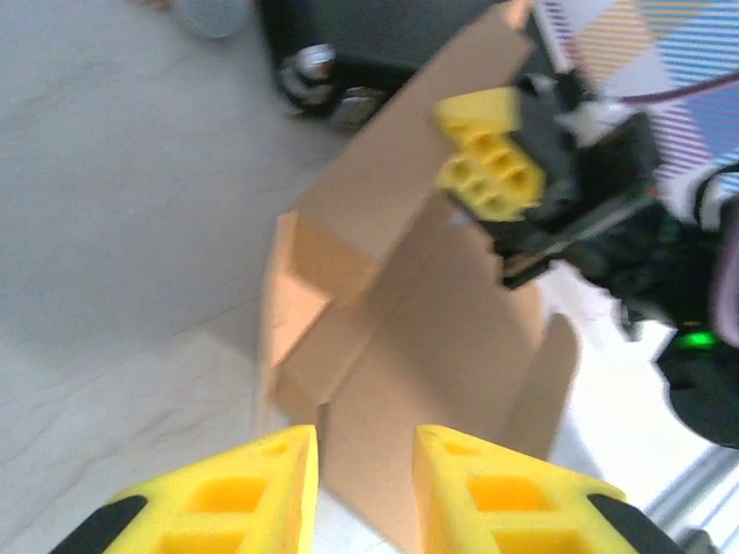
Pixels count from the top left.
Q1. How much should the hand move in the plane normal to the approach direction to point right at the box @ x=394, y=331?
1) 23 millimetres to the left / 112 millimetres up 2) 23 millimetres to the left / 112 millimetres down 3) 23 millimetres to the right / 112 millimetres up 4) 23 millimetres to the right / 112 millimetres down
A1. 4) 23 millimetres to the right / 112 millimetres down

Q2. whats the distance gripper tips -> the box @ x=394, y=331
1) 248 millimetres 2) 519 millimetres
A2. 1) 248 millimetres

